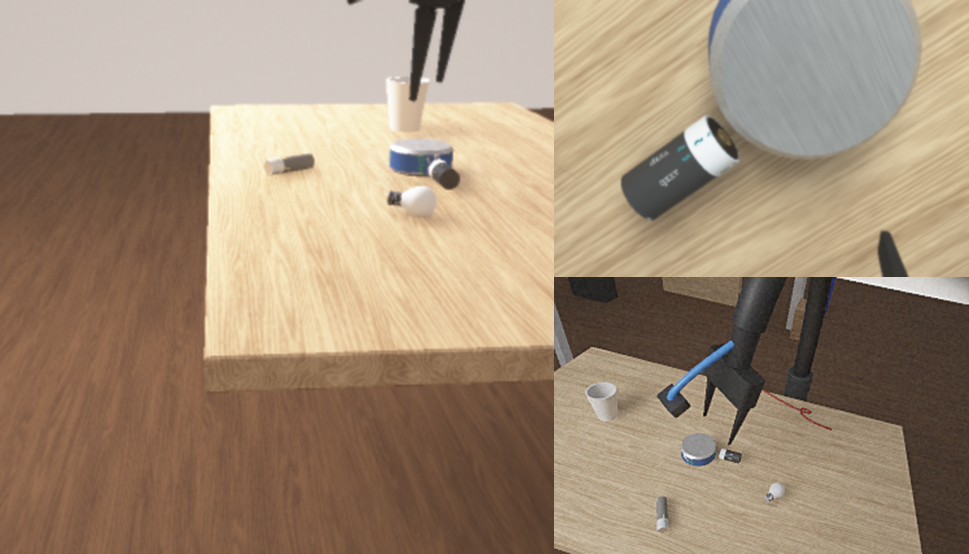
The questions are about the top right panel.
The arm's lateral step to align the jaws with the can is 3cm to the right.
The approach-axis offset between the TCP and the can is 8cm.
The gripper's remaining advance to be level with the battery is 8cm.
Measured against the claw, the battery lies left.
